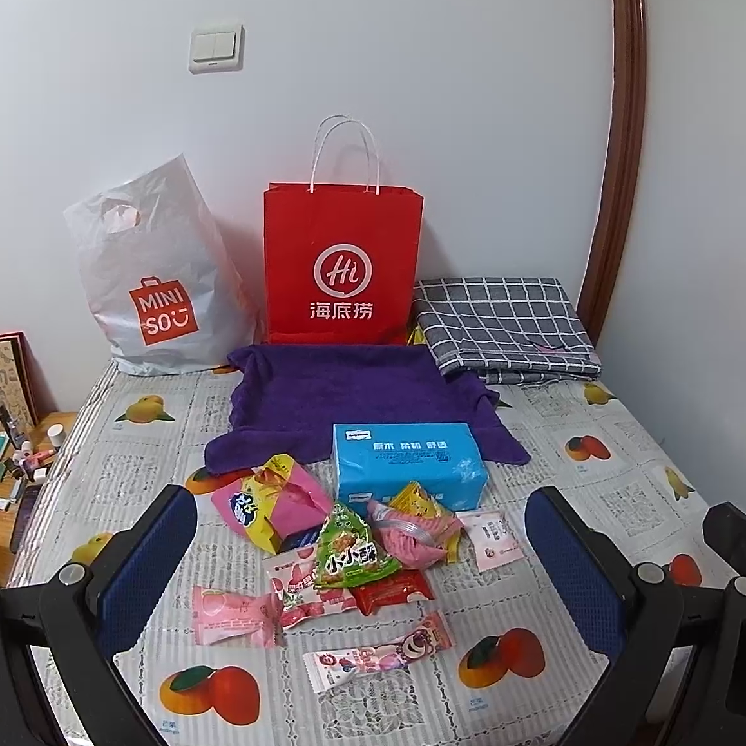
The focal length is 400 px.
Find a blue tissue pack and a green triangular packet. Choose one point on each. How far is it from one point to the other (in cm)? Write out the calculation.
Blue tissue pack: pixel (408, 467), depth ~ 38.4 cm
Green triangular packet: pixel (356, 551), depth ~ 29.7 cm
Offset across the image ~ 7.1 cm
Depth offset = 38.4 - 29.7 = 8.7 cm
Total distance = sqrt(offset across the image**2 + depth offset**2) = sqrt(7.1**2 + 8.7**2) = 11.2 cm
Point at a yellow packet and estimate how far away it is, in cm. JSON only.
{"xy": [420, 502], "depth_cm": 35.4}
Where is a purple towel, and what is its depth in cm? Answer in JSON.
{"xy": [356, 393], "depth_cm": 57.3}
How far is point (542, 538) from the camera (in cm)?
9.6
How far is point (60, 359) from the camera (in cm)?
67.5
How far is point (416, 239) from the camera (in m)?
0.559
